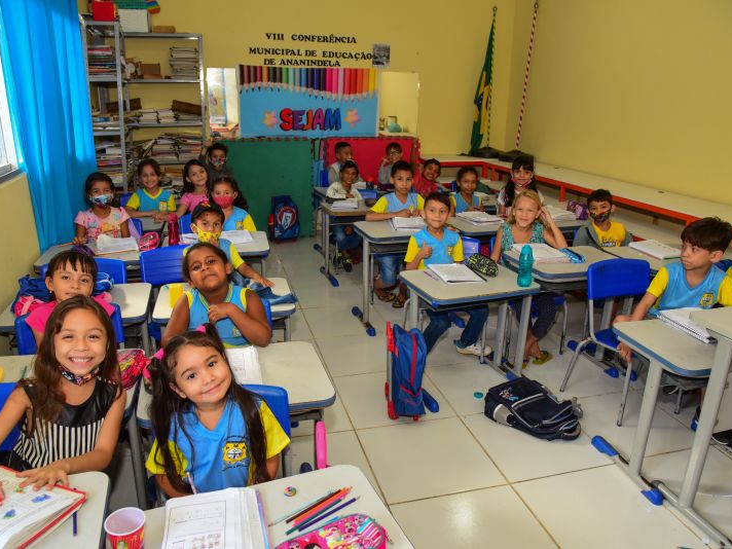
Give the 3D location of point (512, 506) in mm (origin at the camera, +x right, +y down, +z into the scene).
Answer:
(617, 977, 2342)

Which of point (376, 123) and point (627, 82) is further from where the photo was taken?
point (376, 123)

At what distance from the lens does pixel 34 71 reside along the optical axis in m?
3.46

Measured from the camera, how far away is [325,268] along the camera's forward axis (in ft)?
17.3

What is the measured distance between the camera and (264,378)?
2036 millimetres

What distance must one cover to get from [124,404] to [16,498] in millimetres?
563

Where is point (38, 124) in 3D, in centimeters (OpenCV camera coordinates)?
(-210, -96, 351)

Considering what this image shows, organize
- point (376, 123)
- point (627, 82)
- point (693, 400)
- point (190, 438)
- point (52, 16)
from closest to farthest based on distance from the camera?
point (190, 438) < point (693, 400) < point (52, 16) < point (627, 82) < point (376, 123)

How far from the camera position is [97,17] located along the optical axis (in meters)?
5.18

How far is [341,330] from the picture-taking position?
4.04 meters

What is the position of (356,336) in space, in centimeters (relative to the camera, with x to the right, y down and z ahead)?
(-7, 44, 394)

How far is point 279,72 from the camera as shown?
633 centimetres

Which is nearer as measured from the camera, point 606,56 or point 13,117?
point 13,117

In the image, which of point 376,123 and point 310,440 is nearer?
point 310,440

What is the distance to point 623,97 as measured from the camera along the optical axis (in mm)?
5339

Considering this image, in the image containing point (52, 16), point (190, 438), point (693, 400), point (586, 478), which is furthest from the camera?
point (52, 16)

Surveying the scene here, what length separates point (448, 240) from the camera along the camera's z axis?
3.60m

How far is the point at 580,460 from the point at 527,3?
5.93m

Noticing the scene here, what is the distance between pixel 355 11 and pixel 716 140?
4167 mm

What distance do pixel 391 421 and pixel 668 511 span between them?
1297mm

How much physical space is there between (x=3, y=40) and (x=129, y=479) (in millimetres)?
2583

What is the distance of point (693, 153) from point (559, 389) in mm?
2645

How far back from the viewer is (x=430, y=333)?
3.35 m
